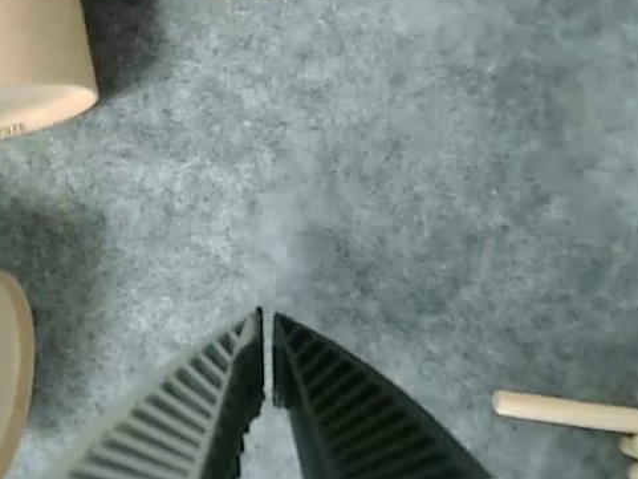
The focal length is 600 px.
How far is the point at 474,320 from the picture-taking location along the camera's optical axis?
147mm

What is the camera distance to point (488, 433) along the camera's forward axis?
0.15 metres

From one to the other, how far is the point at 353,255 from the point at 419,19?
0.06 metres

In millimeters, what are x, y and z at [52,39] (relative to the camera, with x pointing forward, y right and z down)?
(120, -53, -40)

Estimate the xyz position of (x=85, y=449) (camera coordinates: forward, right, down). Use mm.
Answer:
(90, -35, 31)

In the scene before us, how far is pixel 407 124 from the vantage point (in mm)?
143

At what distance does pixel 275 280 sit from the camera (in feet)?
0.49

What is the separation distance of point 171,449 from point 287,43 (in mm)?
95

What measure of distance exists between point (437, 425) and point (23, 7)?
0.350 feet

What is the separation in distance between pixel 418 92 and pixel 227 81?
0.150 feet

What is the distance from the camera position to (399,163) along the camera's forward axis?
14.4 cm

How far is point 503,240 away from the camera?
5.72 inches

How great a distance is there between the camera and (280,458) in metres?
0.15

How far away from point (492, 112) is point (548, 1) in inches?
1.08

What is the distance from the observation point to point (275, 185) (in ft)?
0.48

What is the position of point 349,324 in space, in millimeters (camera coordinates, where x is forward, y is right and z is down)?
(149, 8, 21)

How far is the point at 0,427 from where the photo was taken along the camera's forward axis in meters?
0.14

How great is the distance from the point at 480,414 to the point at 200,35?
11.5 cm
